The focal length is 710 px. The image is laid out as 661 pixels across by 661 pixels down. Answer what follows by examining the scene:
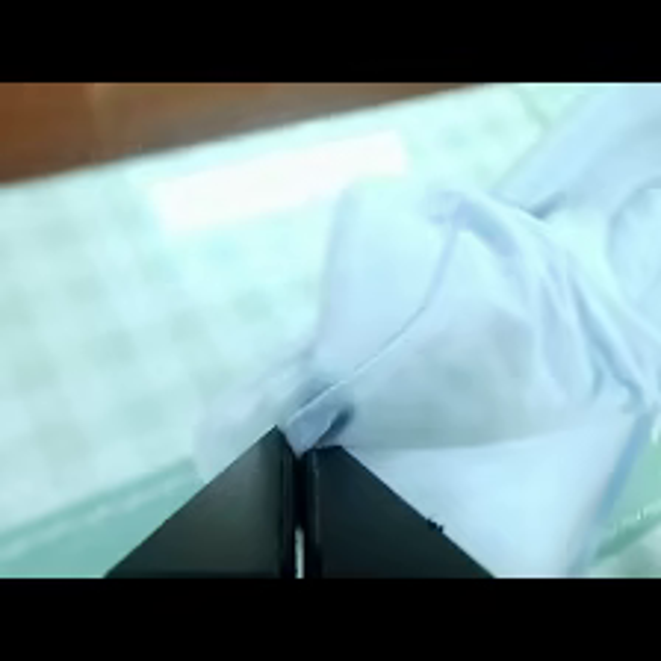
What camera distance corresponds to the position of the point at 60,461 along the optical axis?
0.633 meters

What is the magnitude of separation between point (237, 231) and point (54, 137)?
0.237 m

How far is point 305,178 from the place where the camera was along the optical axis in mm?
884

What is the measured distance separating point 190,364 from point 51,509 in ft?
0.621

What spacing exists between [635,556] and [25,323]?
0.655m

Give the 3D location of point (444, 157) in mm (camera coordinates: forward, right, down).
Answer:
(962, 184, -250)

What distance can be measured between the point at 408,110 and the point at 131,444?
621mm

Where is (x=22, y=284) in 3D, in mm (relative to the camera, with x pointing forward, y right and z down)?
(718, -290, -58)

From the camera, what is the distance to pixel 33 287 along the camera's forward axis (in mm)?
720

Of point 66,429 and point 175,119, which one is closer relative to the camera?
point 66,429

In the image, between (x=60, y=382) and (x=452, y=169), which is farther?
(x=452, y=169)

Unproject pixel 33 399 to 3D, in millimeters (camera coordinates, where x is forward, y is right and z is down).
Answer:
(657, -254, 54)

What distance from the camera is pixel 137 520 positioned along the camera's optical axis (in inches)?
24.45

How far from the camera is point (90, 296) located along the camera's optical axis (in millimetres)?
729

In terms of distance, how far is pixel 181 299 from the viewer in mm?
751

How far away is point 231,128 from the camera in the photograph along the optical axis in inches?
34.88

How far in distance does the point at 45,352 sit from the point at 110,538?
0.195 meters

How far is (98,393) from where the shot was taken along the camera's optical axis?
674 mm

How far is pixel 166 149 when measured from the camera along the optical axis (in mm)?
854

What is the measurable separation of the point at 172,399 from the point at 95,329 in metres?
0.109

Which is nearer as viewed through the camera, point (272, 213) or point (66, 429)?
point (66, 429)
